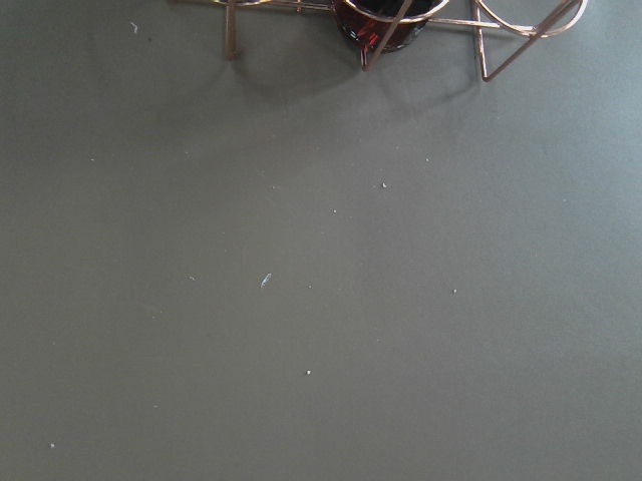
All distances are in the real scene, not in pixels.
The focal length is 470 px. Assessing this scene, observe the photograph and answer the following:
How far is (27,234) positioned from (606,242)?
375 millimetres

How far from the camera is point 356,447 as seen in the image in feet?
0.90

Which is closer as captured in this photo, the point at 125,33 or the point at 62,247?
the point at 62,247

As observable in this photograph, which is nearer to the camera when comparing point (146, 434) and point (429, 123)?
point (146, 434)

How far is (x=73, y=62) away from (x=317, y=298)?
7.95 inches

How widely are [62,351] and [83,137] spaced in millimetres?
121

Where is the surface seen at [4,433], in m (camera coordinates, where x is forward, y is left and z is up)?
(0.239, 0.163, -0.098)

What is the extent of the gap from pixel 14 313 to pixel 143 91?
0.476ft

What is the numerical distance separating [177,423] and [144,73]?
0.21m

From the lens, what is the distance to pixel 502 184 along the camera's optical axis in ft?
1.06

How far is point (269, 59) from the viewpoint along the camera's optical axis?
0.30m

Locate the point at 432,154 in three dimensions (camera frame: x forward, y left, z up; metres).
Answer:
(0.316, -0.075, 0.060)

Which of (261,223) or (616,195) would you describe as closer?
(261,223)

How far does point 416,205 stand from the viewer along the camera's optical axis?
30.8cm

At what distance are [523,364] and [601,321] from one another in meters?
0.07

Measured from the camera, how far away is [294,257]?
0.935ft

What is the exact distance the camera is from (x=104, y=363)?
0.831ft

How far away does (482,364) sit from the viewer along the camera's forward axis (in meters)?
0.30

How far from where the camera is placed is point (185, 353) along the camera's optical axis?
10.34 inches

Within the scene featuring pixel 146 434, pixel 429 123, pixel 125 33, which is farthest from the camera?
pixel 429 123

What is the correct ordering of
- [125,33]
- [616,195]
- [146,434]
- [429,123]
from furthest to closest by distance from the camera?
1. [616,195]
2. [429,123]
3. [125,33]
4. [146,434]

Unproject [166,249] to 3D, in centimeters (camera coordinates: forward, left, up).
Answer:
(27.0, 9.0, -0.3)

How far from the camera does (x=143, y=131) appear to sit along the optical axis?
27.8 cm
